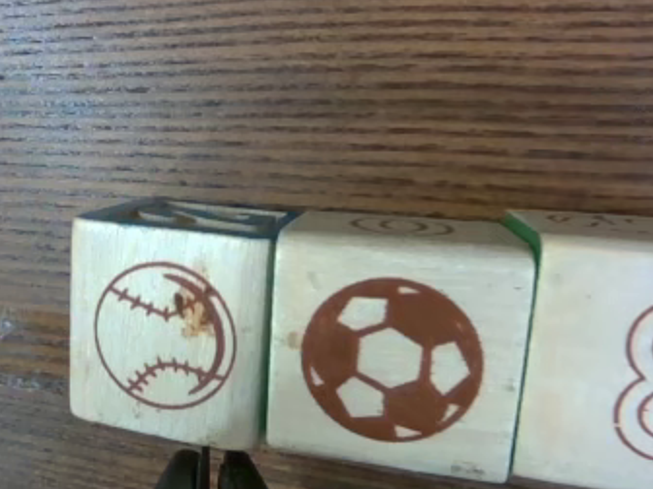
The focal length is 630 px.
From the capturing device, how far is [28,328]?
0.119 m

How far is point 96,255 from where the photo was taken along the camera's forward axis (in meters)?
0.083

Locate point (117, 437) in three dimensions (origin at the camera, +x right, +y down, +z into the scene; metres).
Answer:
(-0.041, 0.039, 0.120)

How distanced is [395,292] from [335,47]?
4.5 centimetres

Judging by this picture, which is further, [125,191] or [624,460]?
[125,191]

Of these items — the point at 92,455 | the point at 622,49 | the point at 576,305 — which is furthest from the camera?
the point at 92,455

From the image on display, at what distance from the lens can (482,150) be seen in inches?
4.07

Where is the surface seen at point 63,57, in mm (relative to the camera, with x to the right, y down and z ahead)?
(-48, -34, 109)

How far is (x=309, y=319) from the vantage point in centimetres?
8.0

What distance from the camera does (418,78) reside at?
0.336ft

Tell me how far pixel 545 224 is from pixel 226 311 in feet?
0.136

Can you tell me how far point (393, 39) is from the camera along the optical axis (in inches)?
4.02

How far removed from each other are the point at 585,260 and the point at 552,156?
3.2cm

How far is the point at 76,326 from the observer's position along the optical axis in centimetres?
8.5

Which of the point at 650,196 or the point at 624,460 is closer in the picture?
the point at 624,460

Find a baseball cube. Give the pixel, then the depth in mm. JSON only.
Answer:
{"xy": [170, 332], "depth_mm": 83}

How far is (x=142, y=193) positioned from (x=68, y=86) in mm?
24

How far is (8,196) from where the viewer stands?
0.115m
